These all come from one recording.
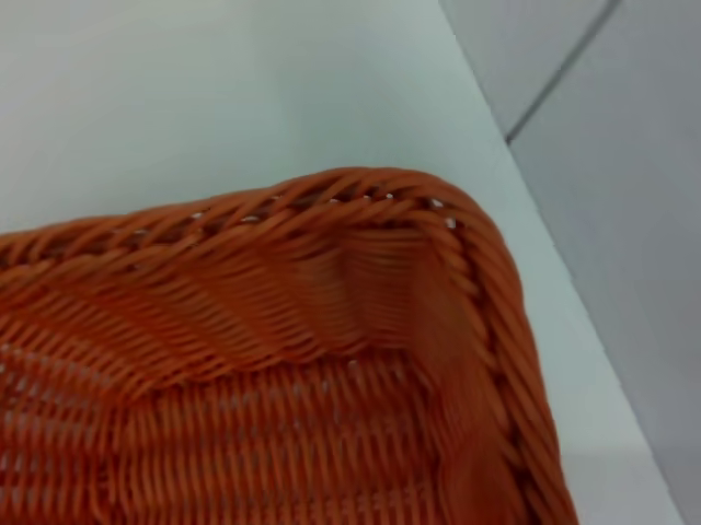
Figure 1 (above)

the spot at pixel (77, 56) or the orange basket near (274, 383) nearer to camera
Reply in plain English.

Of the orange basket near (274, 383) and the spot at pixel (77, 56), the one nearer the lens is the orange basket near (274, 383).

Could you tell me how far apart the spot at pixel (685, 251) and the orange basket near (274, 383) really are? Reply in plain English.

Taking depth into account, the spot at pixel (685, 251) and the orange basket near (274, 383) are 0.181 m apart.

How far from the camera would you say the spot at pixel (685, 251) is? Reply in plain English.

From where the picture was taken, the spot at pixel (685, 251) is about 0.267 m away.

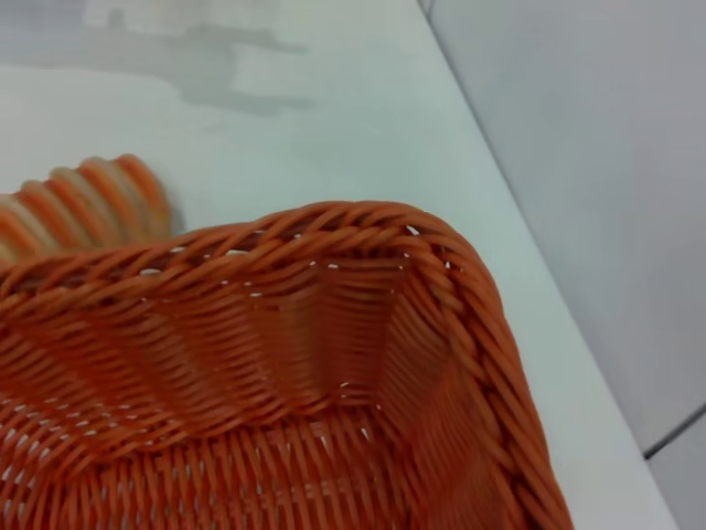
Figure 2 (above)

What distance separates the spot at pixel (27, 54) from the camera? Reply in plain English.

The spot at pixel (27, 54) is at a depth of 0.432 m.

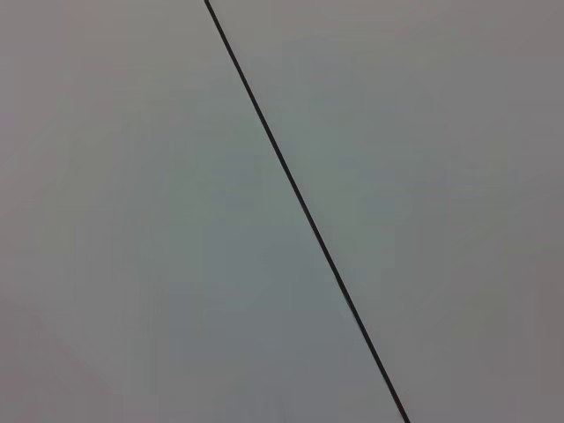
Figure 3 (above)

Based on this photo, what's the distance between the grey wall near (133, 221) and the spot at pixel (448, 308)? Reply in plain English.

From the grey wall near (133, 221) to the spot at pixel (448, 308) it is 0.235 m.

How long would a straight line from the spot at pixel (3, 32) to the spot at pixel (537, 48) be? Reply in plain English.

The straight-line distance between the spot at pixel (3, 32) and the spot at pixel (537, 48) is 0.404 m.

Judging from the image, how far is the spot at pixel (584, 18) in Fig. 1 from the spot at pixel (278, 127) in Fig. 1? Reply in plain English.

distance from the spot at pixel (584, 18) in Fig. 1 to the spot at pixel (278, 127) in Fig. 1 is roughly 0.157 m

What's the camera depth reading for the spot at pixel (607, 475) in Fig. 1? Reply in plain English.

The spot at pixel (607, 475) in Fig. 1 has a depth from the camera of 0.326 m.

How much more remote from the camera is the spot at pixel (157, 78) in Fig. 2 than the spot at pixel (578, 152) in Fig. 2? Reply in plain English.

Relative to the camera, the spot at pixel (157, 78) in Fig. 2 is deeper than the spot at pixel (578, 152) in Fig. 2 by 0.078 m.

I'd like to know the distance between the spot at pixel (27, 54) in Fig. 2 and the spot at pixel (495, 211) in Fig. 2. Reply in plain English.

Going straight from the spot at pixel (27, 54) in Fig. 2 to the spot at pixel (495, 211) in Fig. 2 covers 0.318 m.

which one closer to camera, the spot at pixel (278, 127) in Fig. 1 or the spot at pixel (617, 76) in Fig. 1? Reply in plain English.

Out of the spot at pixel (278, 127) in Fig. 1 and the spot at pixel (617, 76) in Fig. 1, closest to the camera is the spot at pixel (617, 76) in Fig. 1.

